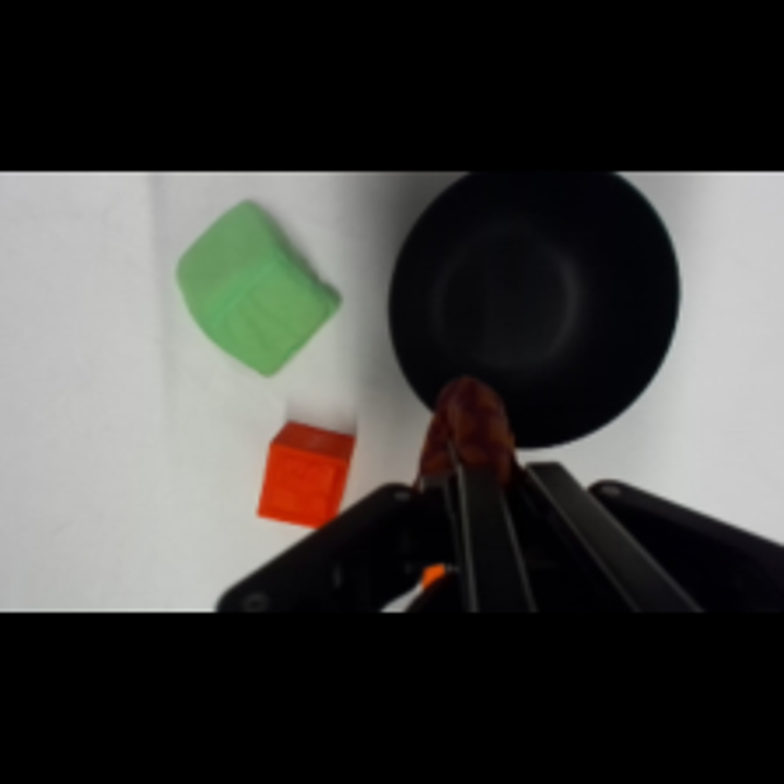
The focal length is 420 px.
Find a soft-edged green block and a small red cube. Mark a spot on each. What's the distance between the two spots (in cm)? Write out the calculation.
Soft-edged green block: pixel (257, 288), depth ≈ 27.8 cm
Small red cube: pixel (309, 474), depth ≈ 29.4 cm
Gap across the image ≈ 12.9 cm
Depth gap = 29.4 − 27.8 = 1.6 cm
Straight-line distance = √(gap across the image² + depth gap²) = √(12.9² + 1.6²) = 13.0 cm
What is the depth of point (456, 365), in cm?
31.5
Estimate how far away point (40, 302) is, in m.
0.32
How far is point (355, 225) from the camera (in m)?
0.30
